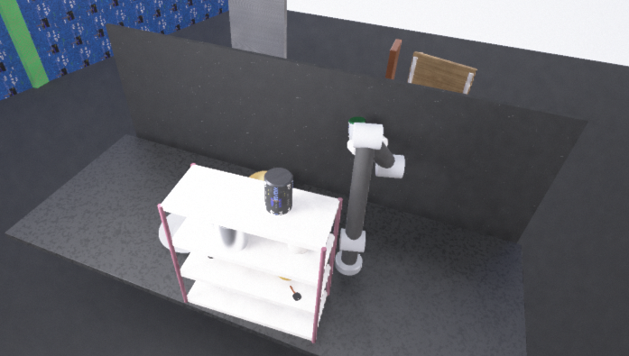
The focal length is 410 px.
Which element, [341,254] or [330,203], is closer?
[330,203]

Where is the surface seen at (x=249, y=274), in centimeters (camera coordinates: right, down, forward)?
(-20.7, 30.6, 128.5)

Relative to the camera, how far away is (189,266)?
1.29 meters

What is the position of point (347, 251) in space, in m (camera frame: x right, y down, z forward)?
(0.116, 0.258, 1.446)

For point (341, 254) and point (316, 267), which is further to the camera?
point (341, 254)

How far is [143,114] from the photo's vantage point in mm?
2048

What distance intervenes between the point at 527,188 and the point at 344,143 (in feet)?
2.39

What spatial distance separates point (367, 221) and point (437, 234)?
283 millimetres

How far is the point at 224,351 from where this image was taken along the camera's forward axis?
2.02 meters

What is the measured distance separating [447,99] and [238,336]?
4.978 ft

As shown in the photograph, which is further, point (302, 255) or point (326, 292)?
point (326, 292)

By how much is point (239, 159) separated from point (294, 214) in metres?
1.01

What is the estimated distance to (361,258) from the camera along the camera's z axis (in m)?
1.53

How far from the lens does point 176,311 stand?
2155 mm

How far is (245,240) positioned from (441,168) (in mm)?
890

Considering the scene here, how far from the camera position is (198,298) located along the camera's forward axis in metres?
1.38

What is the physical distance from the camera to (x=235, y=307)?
4.468 feet

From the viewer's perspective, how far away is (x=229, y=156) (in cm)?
202.5

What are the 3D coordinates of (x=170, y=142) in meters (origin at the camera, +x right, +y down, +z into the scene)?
(-0.765, -0.186, 2.113)

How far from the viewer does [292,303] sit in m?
1.22

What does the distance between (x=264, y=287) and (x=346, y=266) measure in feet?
1.19
